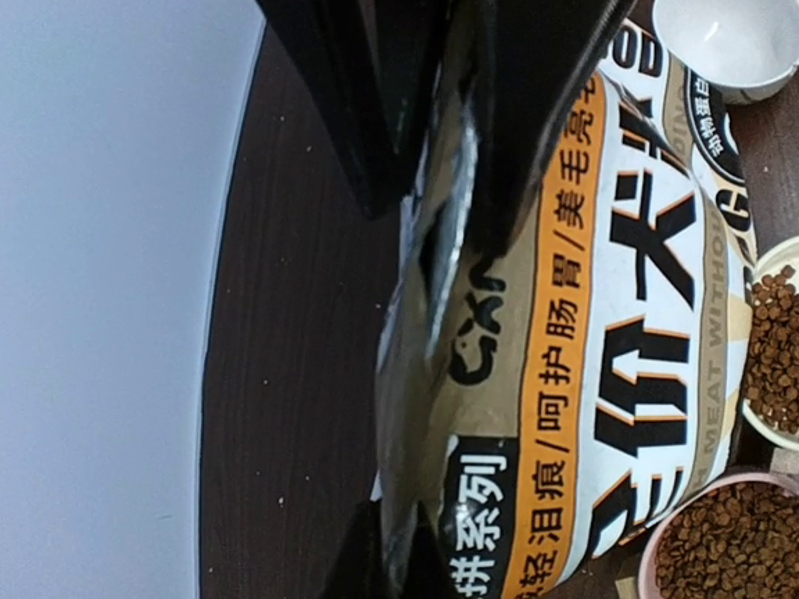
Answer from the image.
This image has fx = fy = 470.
Prompt: Relative to the gripper, how far over to the left or right is the pink bowl seen at column 648, row 556? [cm]
Response: 15.7 cm right.

Prompt: Determine which is closer to the fingertips between the kibble seen at column 741, row 542 and the white bowl seen at column 728, row 17.
Response: The kibble.

Prompt: Compute the up-down displacement of the pink bowl seen at column 648, row 556 from the gripper's pointing axis in the gripper's own frame. [cm]
Response: 15.4 cm down.

Prompt: Forward distance along the gripper's pointing direction, fingertips to the pink bowl seen at column 648, row 556? [cm]
Response: Approx. 6.8 cm.

